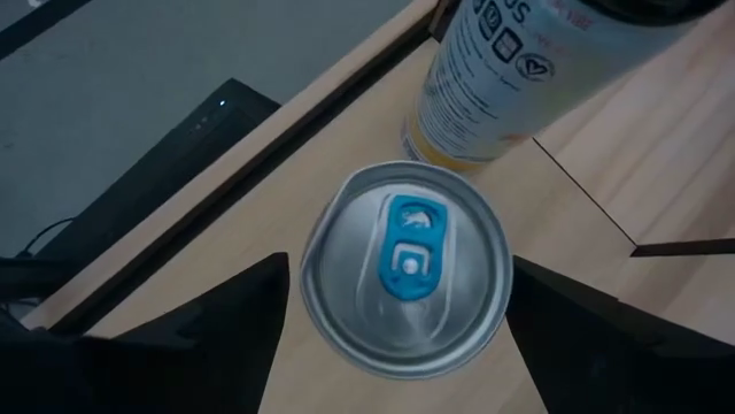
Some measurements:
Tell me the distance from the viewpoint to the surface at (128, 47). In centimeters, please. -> 109.8 centimeters.
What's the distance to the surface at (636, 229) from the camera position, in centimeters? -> 29.3 centimeters.
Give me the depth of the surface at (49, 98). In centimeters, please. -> 105.3 centimeters.
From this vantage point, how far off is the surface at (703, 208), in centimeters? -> 30.4 centimeters.
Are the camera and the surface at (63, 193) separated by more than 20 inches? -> Yes.
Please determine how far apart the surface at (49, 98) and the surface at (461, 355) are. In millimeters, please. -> 1394 millimeters.
